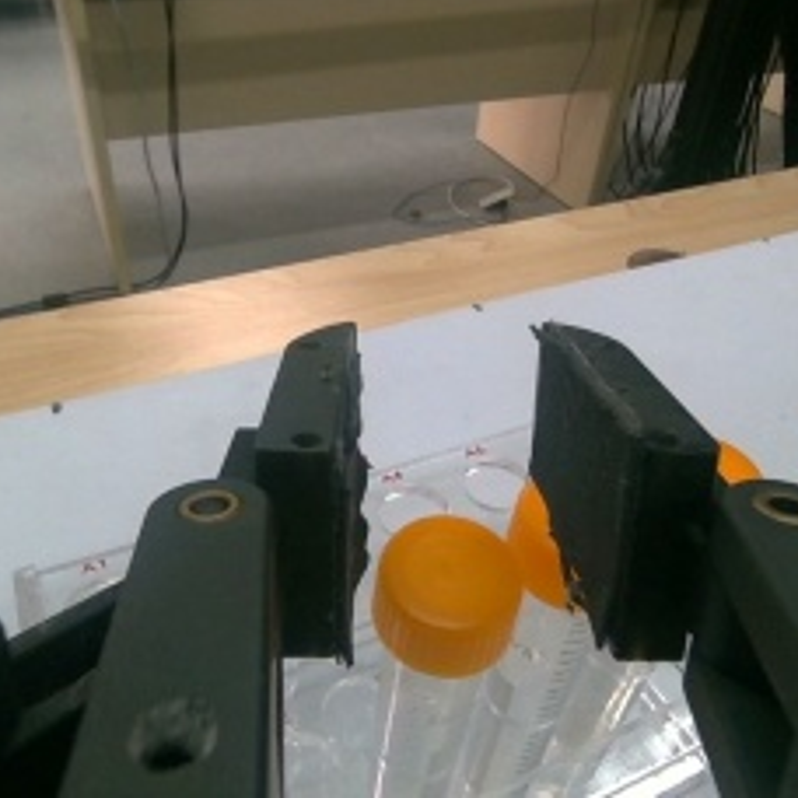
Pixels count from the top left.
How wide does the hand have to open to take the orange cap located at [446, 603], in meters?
0.017
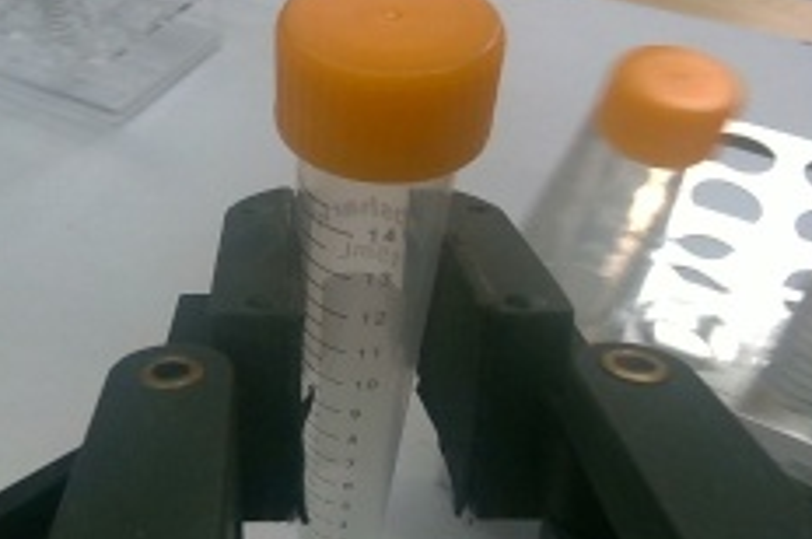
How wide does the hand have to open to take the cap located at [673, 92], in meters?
0.019
